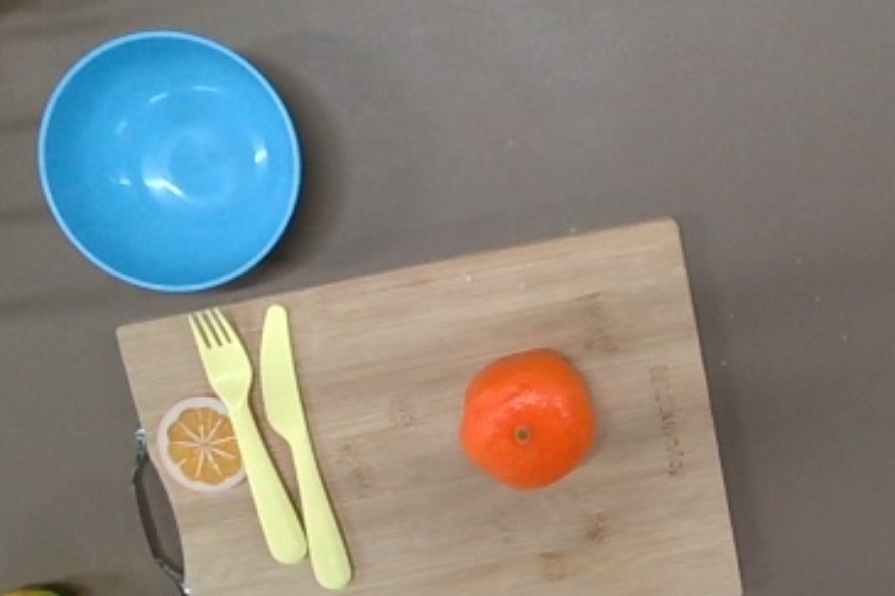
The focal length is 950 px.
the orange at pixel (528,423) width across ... 7.0 centimeters
